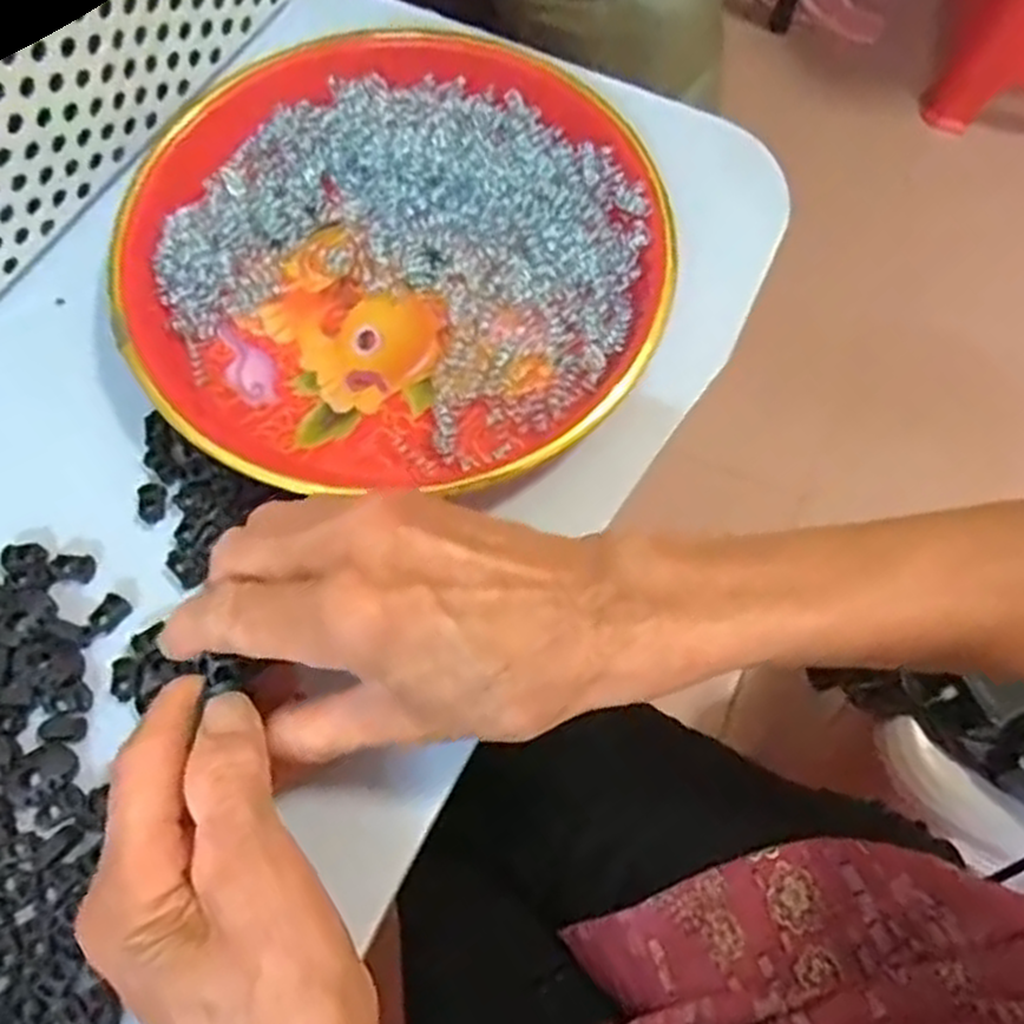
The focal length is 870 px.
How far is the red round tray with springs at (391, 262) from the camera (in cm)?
36.2
